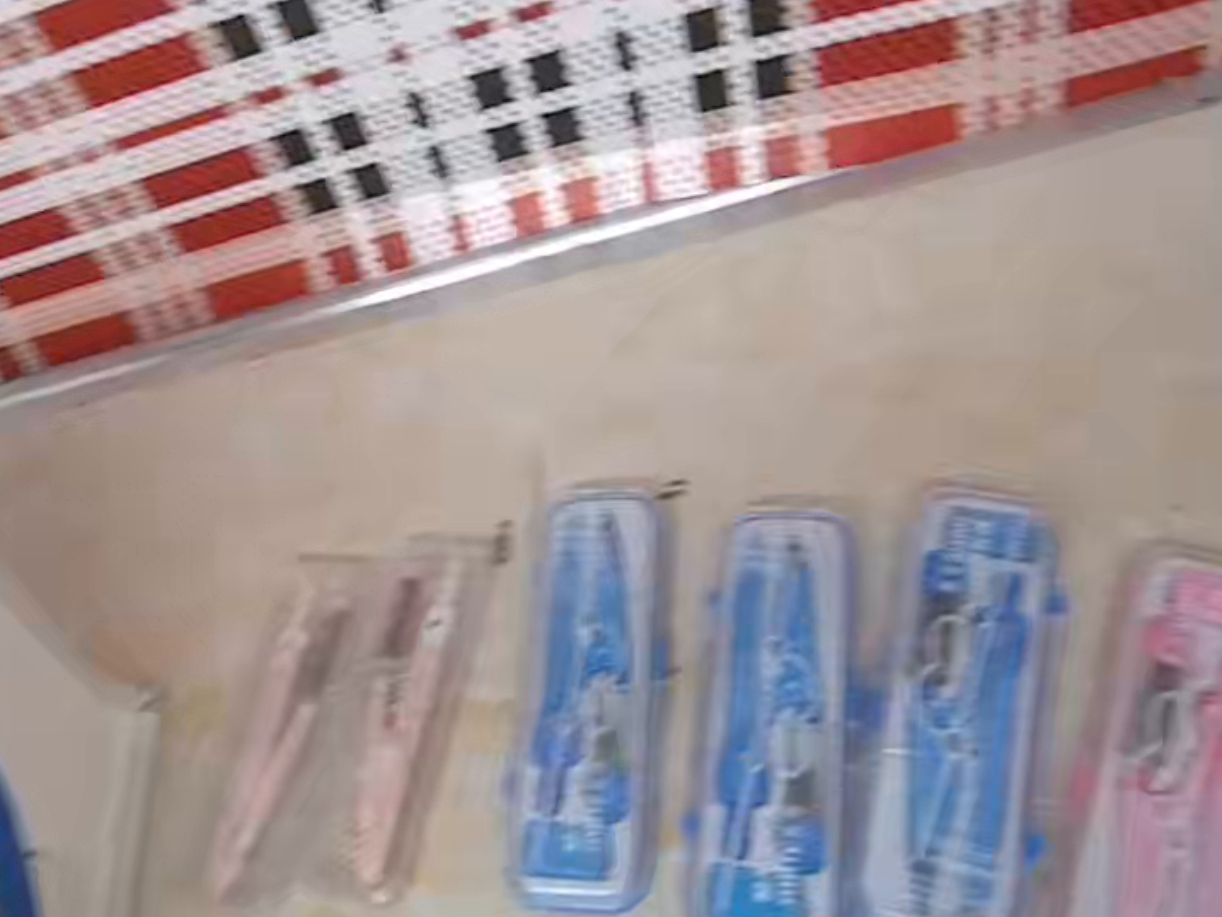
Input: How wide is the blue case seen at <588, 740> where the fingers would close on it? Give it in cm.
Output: 4.9 cm
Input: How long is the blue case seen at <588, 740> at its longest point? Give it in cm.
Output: 16.5 cm
